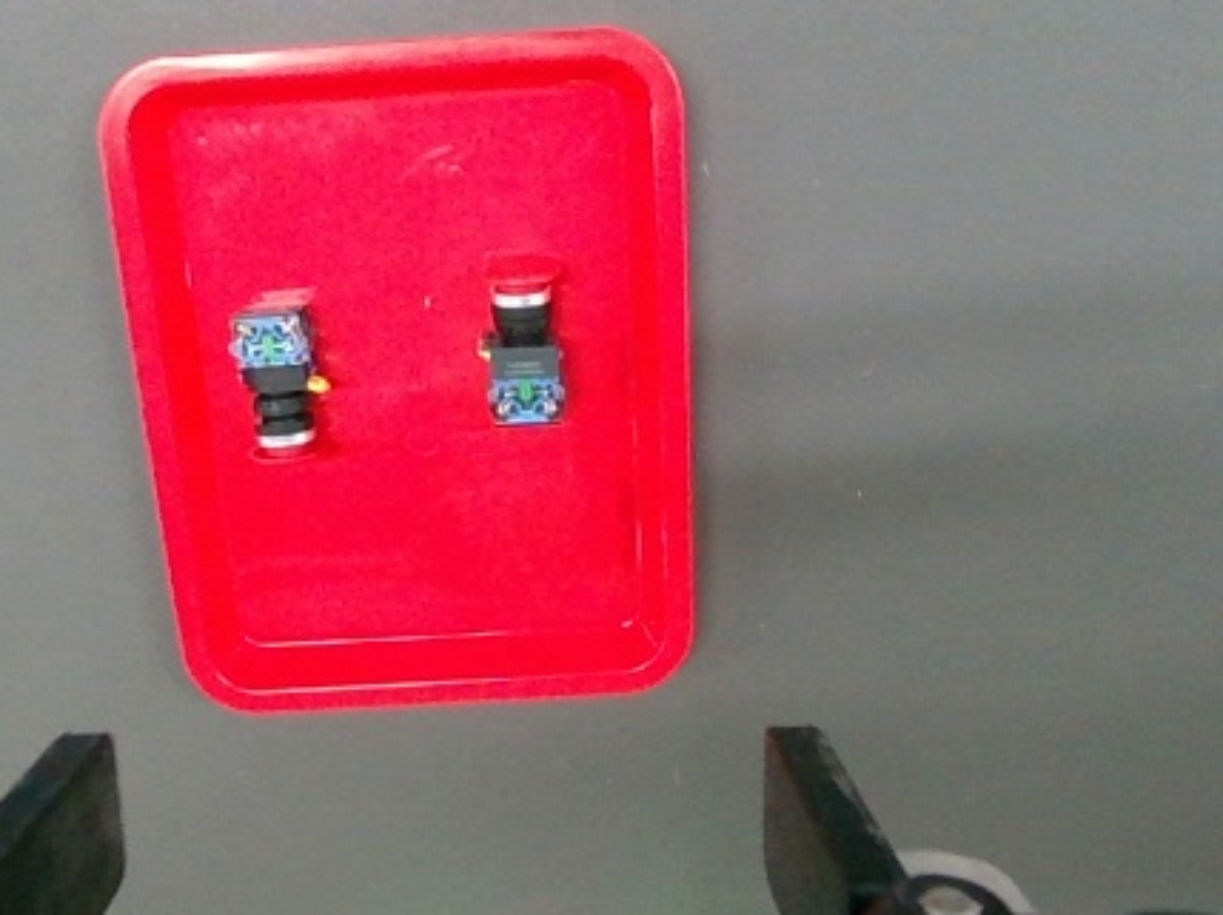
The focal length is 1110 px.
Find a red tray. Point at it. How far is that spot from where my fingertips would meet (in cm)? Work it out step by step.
Where the fingertips would meet: at (446, 803), depth ≈ 16.4 cm
Red tray: at (434, 557), depth ≈ 58.5 cm
Ahead = object depth - fingertip depth = 58.5 - 16.4 = 42.1 cm
Right of the fingertips ≈ -3.3 cm
Down from the fingertips ≈ 2.8 cm
Distance = √(ahead² + right² + down²) = √(42.1² + (-3.3)² + 2.8²) = 42.3 cm
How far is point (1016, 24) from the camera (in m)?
0.511
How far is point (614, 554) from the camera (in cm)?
58.3
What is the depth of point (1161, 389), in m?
0.560
